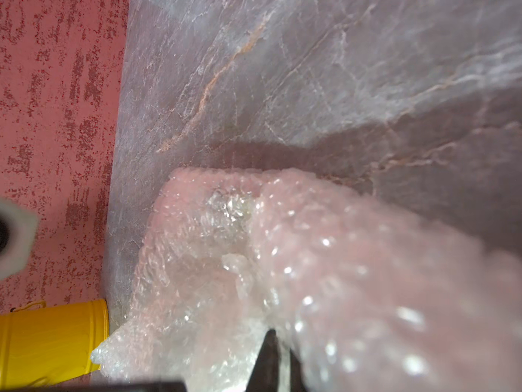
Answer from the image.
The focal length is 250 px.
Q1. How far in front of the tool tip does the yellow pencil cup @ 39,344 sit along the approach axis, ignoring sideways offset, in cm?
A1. approximately 14 centimeters

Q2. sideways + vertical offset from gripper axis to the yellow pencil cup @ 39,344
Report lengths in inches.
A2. left 12 inches, down 8 inches

